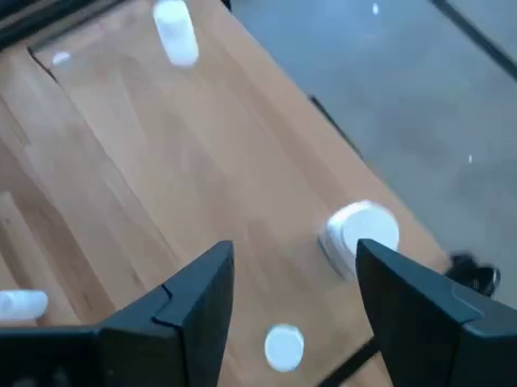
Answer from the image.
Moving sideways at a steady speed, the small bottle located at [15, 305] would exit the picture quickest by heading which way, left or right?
left
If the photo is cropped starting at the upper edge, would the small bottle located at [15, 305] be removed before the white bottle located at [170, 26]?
no
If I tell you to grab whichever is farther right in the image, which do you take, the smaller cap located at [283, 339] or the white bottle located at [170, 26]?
the smaller cap
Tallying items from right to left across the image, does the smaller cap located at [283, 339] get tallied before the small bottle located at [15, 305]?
yes
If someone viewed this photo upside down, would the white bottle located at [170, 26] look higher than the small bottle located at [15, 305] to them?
no
